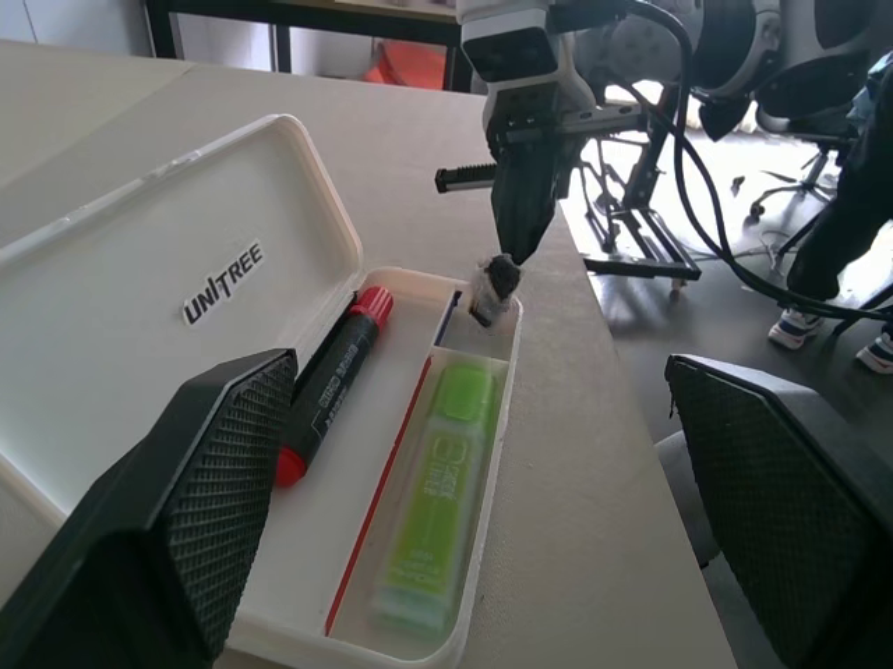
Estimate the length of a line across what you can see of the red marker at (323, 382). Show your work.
Actual size ≈ 1.5 cm
Edge pixels: (311, 376), (345, 394)
Size in the image = √((345 - 311)² + (394 - 376)²) = 38 px
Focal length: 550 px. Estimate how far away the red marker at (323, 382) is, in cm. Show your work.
Distance from the camera = focal length × actual size / size in the image = 550 × 1.5 / 38 = 21.7 cm
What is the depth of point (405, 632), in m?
0.161
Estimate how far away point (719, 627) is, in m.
0.183
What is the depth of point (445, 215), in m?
0.385
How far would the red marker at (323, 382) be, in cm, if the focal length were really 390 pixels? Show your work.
Distance from the camera = focal length × actual size / size in the image = 390 × 1.5 / 38 = 15.4 cm
